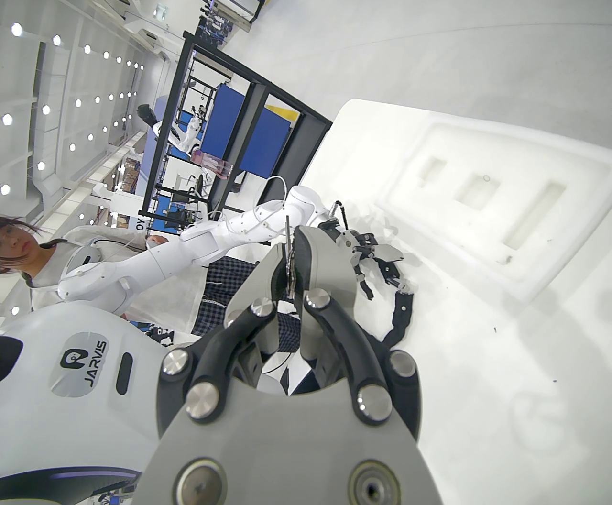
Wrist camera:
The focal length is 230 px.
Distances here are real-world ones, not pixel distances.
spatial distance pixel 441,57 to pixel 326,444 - 1722 mm
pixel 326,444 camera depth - 51 mm
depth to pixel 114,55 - 4713 mm
